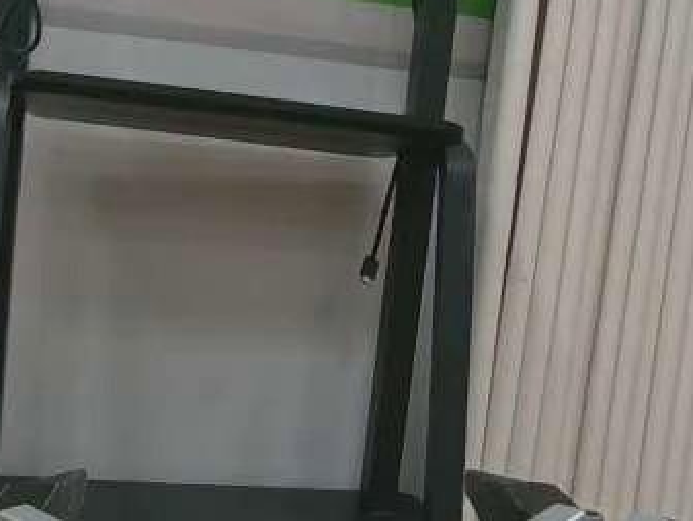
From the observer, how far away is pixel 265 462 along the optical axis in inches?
44.90

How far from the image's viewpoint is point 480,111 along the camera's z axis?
3.843 feet

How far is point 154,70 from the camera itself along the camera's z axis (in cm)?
106.0

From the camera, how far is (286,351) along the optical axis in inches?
44.77

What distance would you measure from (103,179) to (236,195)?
18.2 centimetres

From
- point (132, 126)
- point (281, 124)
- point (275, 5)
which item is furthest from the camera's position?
point (275, 5)

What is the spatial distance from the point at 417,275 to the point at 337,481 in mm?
341

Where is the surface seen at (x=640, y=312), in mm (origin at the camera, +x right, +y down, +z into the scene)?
(381, 71, 1104)

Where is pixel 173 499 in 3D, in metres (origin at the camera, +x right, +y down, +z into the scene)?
(-0.228, 0.316, 1.024)

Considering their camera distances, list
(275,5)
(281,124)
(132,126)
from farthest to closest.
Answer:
(275,5) > (132,126) > (281,124)

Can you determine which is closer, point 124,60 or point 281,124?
point 281,124

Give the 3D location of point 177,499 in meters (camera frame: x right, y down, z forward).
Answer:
(-0.223, 0.317, 1.025)

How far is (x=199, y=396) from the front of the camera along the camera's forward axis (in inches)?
43.70

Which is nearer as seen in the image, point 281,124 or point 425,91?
point 281,124

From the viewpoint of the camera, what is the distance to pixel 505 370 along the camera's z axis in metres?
1.062

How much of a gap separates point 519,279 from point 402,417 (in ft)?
0.760

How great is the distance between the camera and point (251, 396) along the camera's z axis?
1129mm

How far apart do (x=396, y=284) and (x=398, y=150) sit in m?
0.175

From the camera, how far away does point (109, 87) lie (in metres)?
0.759

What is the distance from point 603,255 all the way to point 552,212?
3.79 inches

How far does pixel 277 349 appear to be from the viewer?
3.719 ft

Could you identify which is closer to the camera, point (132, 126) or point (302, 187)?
point (132, 126)

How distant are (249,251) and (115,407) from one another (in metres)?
0.286
